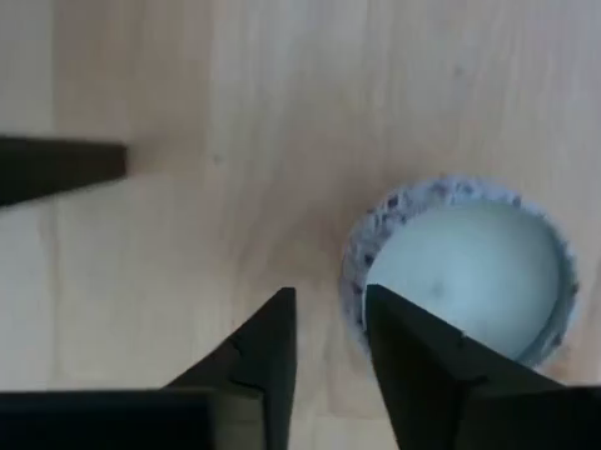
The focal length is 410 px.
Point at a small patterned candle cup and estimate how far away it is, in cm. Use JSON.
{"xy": [463, 199], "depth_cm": 10.6}
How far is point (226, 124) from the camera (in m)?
0.129
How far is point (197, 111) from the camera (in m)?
0.127
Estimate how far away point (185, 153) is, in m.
0.130
